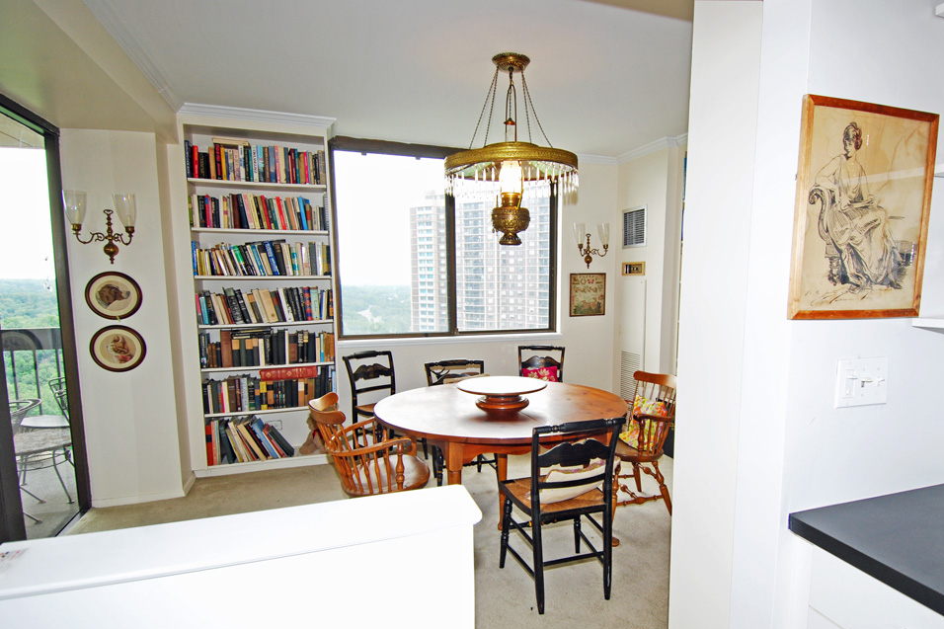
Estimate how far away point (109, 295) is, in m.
3.04
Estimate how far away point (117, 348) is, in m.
3.07
